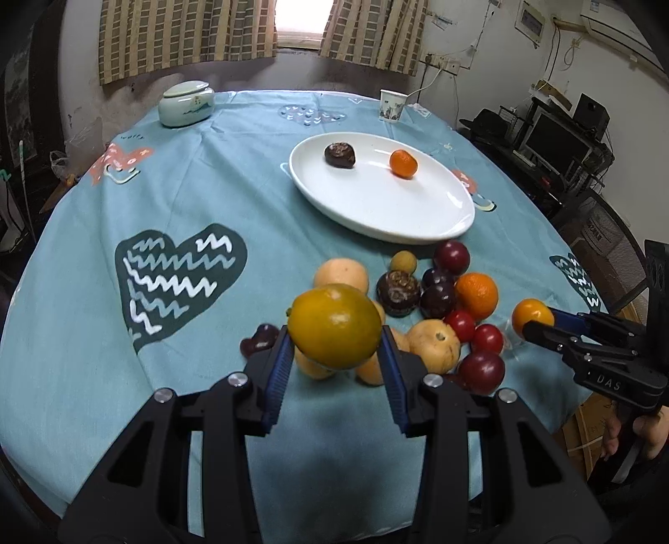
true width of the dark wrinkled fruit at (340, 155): 44 mm.
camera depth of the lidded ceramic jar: 387 mm.
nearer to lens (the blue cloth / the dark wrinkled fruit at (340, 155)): The blue cloth.
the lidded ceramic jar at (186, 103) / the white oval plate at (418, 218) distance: 499 mm.
